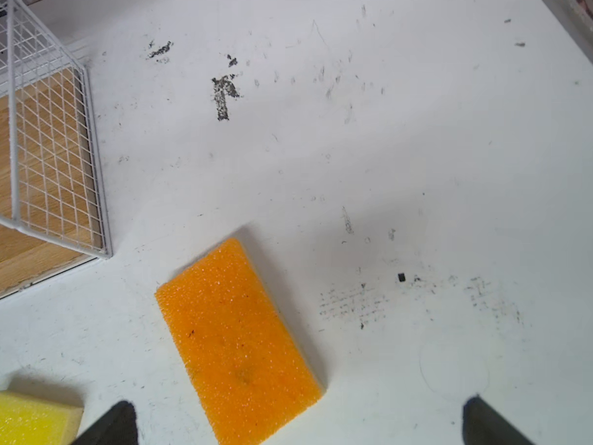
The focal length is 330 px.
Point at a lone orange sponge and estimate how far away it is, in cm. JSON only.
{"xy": [240, 347], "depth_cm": 21.4}
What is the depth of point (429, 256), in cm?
23.1
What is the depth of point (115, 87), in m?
0.32
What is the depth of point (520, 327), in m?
0.21
